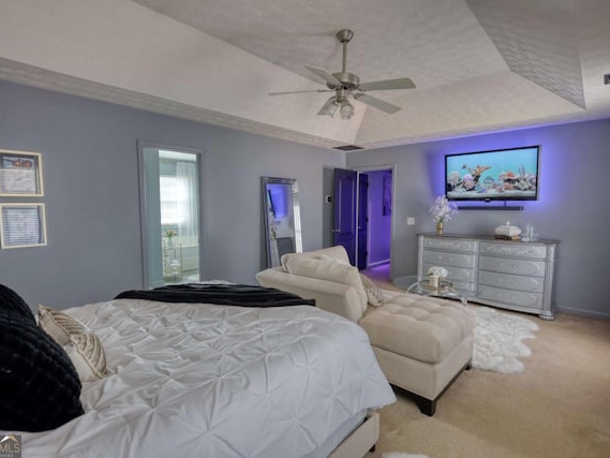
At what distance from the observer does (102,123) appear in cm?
321

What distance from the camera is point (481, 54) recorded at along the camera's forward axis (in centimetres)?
320

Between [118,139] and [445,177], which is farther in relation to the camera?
[445,177]

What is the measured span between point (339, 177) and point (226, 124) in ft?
8.21

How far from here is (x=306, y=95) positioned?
420cm

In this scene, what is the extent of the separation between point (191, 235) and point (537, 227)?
5.23 metres

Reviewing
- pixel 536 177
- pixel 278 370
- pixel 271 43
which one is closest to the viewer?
pixel 278 370

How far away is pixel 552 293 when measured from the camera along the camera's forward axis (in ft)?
13.6

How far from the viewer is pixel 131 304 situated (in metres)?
2.14

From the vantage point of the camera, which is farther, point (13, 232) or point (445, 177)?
point (445, 177)

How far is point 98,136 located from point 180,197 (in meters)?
2.30

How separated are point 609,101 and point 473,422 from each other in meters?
3.36

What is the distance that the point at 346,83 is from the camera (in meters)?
2.60

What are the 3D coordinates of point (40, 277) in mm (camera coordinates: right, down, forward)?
(-2503, 455, 2900)

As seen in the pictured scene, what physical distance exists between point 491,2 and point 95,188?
367 centimetres

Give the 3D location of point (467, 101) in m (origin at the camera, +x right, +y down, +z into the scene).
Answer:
(2.11, -1.66, 4.16)

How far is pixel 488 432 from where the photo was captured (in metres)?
2.03

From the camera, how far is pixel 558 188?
4.30m

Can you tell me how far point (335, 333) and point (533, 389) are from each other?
6.41 feet

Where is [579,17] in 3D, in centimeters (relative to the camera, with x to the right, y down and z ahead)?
(139, -107, 164)

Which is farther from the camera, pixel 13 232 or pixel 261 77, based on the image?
pixel 261 77

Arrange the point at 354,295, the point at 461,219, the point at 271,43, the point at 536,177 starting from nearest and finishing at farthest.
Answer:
1. the point at 354,295
2. the point at 271,43
3. the point at 536,177
4. the point at 461,219

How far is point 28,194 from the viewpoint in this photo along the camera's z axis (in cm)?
280
